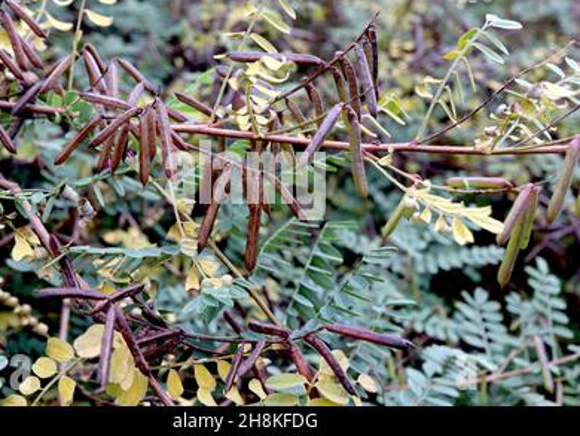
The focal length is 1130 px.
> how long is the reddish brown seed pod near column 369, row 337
About 3.9 centimeters.
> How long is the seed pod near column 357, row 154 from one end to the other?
About 3.9 centimeters.
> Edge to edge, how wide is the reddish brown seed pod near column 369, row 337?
About 0.5 centimeters.
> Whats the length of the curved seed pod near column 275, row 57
About 4.4 centimeters.
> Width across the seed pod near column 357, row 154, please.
About 0.6 centimeters.
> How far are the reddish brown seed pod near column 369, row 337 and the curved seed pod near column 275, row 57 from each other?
About 13.1 centimeters.
